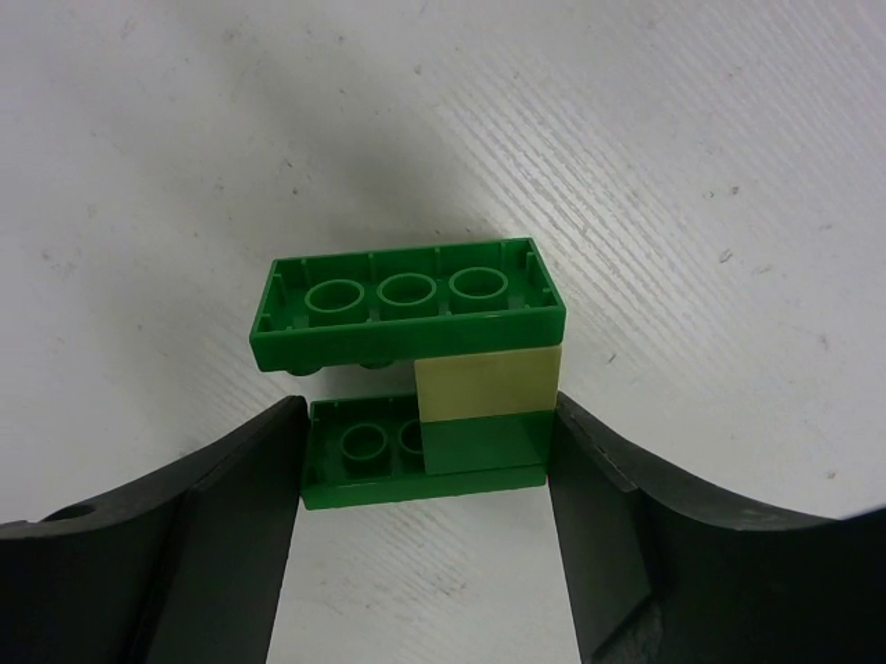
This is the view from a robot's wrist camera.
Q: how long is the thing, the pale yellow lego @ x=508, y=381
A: 3.1cm
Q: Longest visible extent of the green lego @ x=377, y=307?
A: 6.2cm
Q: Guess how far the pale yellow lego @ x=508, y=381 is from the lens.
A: 12.0cm
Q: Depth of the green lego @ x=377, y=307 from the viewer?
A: 12.2cm
